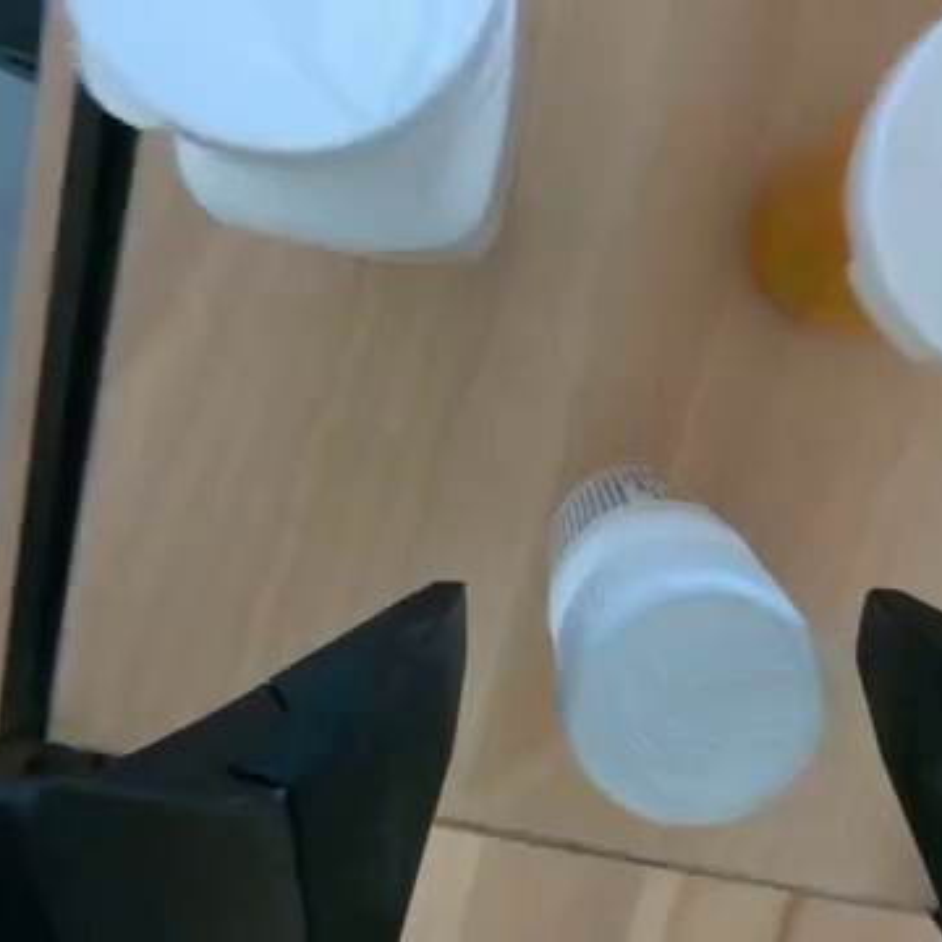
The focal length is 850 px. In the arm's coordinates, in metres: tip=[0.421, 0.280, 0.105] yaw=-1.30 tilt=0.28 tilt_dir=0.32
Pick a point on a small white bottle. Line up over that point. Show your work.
Small white bottle: at (681, 673)
Where the gripper would land: (668, 626)
Offset right in the image ≈ 0.002 m
Offset up in the image ≈ -0.006 m
Image right, in the arm's axes = (cos(yaw), sin(yaw)) = (cos(-1.30), sin(-1.30)) = (0.267, -0.964)
Image up, in the arm's axes = (-sin(yaw), cos(yaw)) = (0.964, 0.267)
Move = offset right × image right + offset up × image up = 0.002 × (0.267, -0.964) + (-0.006) × (0.964, 0.267) = (-0.005, -0.004) m
Target = tip + move = (0.421, 0.280) + (-0.005, -0.004) = (0.416, 0.276) m
Length of the move = √((-0.005)² + (-0.004)²) = 0.006 m
Lined up already (within 0.02 m)? 0.006 < 0.02, so yes
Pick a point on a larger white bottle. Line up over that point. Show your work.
Larger white bottle: at (312, 119)
Where the gripper would land: (668, 626)
Offset right in the image ≈ -0.035 m
Offset up in the image ≈ 0.056 m
Image right, in the arm's axes = (cos(yaw), sin(yaw)) = (cos(-1.30), sin(-1.30)) = (0.267, -0.964)
Image up, in the arm's axes = (-sin(yaw), cos(yaw)) = (0.964, 0.267)
Move = offset right × image right + offset up × image up = -0.035 × (0.267, -0.964) + 0.056 × (0.964, 0.267) = (0.045, 0.049) m
Target = tip + move = (0.421, 0.280) + (0.045, 0.049) = (0.466, 0.329) m
Length of the move = √(0.045² + 0.049²) = 0.067 m
Lined up already (within 0.02 m)? 0.067 ≥ 0.02, so no
